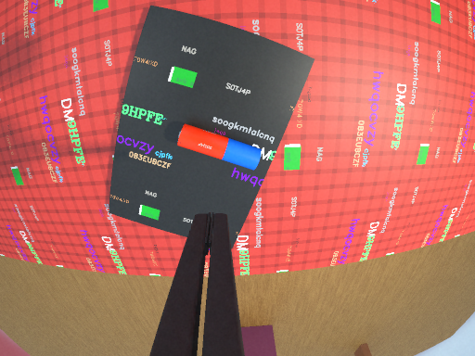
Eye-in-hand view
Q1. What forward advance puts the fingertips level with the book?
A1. 91 mm.

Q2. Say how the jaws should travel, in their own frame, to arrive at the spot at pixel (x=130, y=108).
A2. Left 73 mm / up 45 mm / forward 91 mm.

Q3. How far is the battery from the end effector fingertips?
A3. 76 mm.

